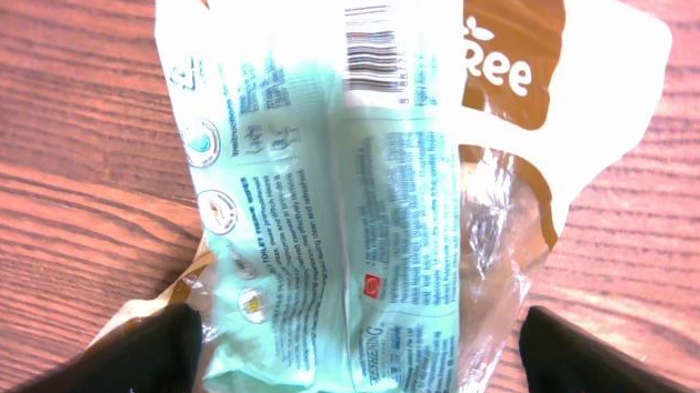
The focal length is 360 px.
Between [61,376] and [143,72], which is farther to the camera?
[143,72]

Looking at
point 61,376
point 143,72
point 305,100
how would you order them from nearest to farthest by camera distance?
point 61,376
point 305,100
point 143,72

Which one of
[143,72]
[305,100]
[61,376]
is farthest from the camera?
[143,72]

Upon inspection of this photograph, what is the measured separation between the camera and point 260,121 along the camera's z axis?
8.6cm

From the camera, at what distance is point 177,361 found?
8.9 centimetres

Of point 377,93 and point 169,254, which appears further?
point 169,254

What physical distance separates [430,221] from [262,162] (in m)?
0.04

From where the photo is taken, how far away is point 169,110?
0.14 metres

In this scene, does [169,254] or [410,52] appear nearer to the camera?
[410,52]

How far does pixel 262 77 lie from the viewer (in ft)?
0.28

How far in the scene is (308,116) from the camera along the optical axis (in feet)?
0.28

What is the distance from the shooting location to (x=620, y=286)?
13.3 cm

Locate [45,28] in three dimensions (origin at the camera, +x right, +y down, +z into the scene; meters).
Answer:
(-0.122, -0.068, 0.145)

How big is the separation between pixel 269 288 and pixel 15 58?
150 millimetres

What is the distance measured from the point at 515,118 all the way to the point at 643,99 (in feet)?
0.21

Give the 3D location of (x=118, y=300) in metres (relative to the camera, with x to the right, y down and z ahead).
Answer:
(-0.098, 0.044, 0.151)

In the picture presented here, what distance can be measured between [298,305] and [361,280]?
0.065 ft

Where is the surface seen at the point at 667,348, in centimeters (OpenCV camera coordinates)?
(11.9, 5.7, 13.3)

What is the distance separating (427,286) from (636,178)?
0.10m

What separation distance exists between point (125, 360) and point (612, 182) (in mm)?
157

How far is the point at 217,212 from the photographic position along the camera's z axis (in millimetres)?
91

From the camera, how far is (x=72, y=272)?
15.2 centimetres

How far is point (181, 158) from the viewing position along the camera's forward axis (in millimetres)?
144
